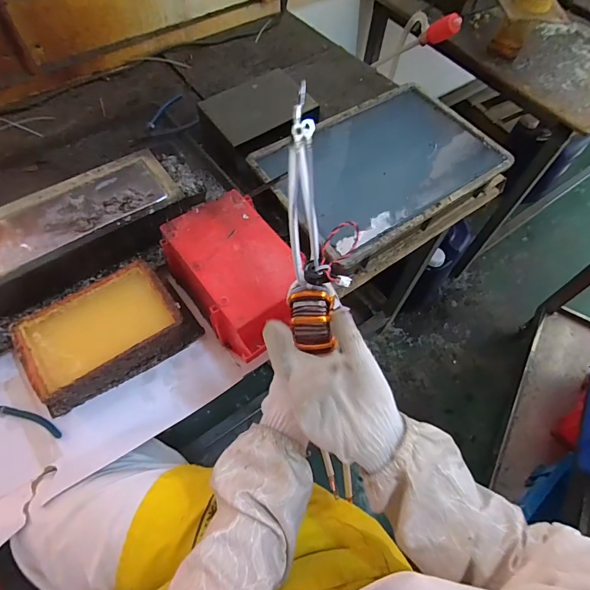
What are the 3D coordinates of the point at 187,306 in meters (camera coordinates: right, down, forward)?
(-0.172, 0.019, 0.618)

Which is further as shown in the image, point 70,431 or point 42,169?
point 42,169

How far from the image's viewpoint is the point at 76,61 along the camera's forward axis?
0.91 m

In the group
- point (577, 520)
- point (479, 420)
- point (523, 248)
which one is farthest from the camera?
point (523, 248)

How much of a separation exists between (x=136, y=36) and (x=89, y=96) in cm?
21.3

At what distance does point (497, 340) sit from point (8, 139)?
1570 mm

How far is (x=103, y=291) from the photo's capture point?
1.874 ft

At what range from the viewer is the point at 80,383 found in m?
0.50

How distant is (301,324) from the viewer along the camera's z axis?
1.296 ft

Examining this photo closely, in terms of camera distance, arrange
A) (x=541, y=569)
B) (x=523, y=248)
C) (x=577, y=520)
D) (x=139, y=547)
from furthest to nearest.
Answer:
(x=523, y=248) → (x=577, y=520) → (x=139, y=547) → (x=541, y=569)

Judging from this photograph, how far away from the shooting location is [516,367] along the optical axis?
1392mm

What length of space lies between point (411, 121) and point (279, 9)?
571 mm

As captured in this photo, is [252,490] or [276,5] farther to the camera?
[276,5]

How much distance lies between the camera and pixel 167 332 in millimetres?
540

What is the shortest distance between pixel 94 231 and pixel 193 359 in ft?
0.80

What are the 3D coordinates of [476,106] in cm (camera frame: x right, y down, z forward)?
(98.7, -102.9, 210.4)

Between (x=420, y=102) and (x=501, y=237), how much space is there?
1.01 m

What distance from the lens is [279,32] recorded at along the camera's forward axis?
1050 millimetres

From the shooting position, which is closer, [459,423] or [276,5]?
[276,5]

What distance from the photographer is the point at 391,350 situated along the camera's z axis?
1.44 metres

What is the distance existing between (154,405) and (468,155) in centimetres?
71.2

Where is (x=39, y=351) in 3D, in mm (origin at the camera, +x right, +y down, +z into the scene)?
(-343, 76, 517)

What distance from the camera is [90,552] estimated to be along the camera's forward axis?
1.386 feet
